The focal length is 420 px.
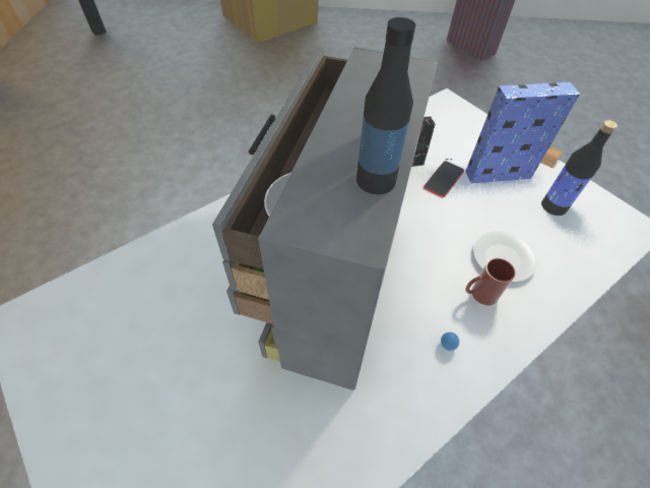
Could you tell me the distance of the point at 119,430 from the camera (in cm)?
86.4

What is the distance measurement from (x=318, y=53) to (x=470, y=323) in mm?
716

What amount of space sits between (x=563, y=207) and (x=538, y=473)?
0.98 meters

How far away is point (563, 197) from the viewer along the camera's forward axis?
3.896 ft

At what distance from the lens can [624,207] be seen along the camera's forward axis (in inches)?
49.89

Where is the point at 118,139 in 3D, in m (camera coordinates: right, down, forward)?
(-1.261, -0.635, 2.546)

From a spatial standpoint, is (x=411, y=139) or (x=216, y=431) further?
(x=216, y=431)

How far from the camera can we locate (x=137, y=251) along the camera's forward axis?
1135 millimetres

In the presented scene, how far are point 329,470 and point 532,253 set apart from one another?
0.76 meters

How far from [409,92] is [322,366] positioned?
1.895 feet

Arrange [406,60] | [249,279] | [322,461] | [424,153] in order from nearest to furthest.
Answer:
[406,60]
[249,279]
[322,461]
[424,153]

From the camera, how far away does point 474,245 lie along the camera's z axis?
3.764 ft

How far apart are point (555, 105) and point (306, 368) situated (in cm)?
93.5

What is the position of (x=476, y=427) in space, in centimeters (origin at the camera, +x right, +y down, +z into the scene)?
(58.1, 70.1, 159.5)

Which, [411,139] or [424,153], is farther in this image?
[424,153]

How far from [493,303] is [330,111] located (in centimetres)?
64.9

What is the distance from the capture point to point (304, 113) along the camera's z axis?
82.0 cm

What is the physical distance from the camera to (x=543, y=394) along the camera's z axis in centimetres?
167.4

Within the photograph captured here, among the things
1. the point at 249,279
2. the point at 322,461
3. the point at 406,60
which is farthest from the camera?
the point at 322,461

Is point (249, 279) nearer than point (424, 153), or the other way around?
point (249, 279)

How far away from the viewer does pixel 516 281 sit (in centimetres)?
108.1

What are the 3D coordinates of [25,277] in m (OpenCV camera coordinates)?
(-1.401, 0.155, 1.953)

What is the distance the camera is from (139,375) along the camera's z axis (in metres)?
0.93
